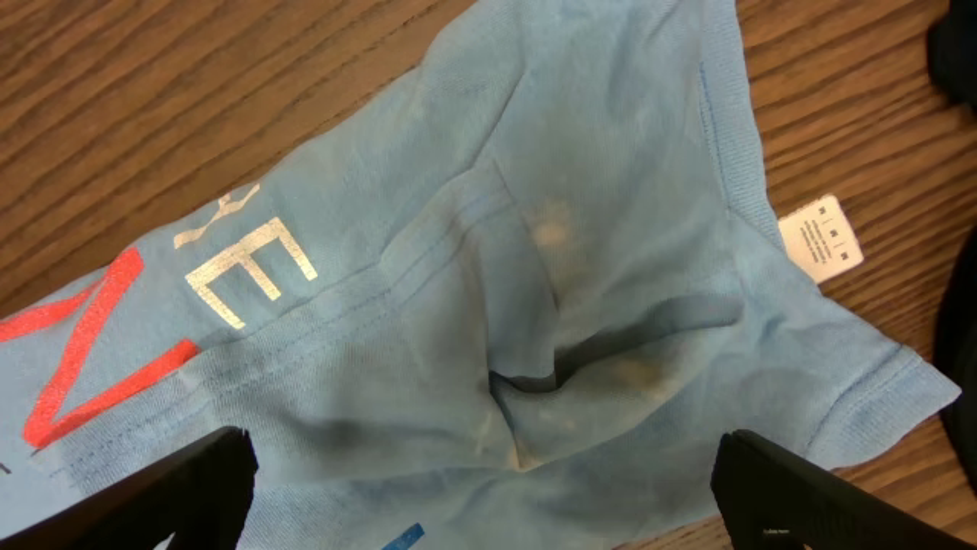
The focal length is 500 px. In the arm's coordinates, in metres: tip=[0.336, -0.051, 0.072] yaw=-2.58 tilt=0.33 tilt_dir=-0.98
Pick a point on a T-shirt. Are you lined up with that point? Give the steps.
T-shirt: at (486, 312)
Where the gripper would land: (485, 364)
Error right in the picture: about 0.001 m
Error up in the picture: about 0.016 m
Picture right, in the arm's axes = (cos(yaw), sin(yaw)) = (cos(-2.58), sin(-2.58)) = (-0.846, -0.533)
Picture up, in the arm's axes = (-sin(yaw), cos(yaw)) = (0.533, -0.846)
Move = error right * picture right + error up * picture up = 0.001 * (-0.846, -0.533) + 0.016 * (0.533, -0.846) = (0.008, -0.014) m
Target = tip + move = (0.336, -0.051) + (0.008, -0.014) = (0.344, -0.065) m
Length of the move = sqrt(0.008^2 + (-0.014)^2) = 0.016 m
Lined up (within 0.02 m)? 0.016 < 0.02, so yes
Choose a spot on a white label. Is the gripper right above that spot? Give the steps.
White label: at (815, 228)
Where the gripper would land: (485, 364)
Error right in the picture: about 0.113 m
Error up in the picture: about 0.043 m
Picture right, in the arm's axes = (cos(yaw), sin(yaw)) = (cos(-2.58), sin(-2.58)) = (-0.846, -0.533)
Picture up, in the arm's axes = (-sin(yaw), cos(yaw)) = (0.533, -0.846)
Move = error right * picture right + error up * picture up = 0.113 * (-0.846, -0.533) + 0.043 * (0.533, -0.846) = (-0.073, -0.097) m
Target = tip + move = (0.336, -0.051) + (-0.073, -0.097) = (0.263, -0.148) m
Length of the move = sqrt((-0.073)^2 + (-0.097)^2) = 0.121 m
Lined up (within 0.02 m)? 0.121 >= 0.02, so no
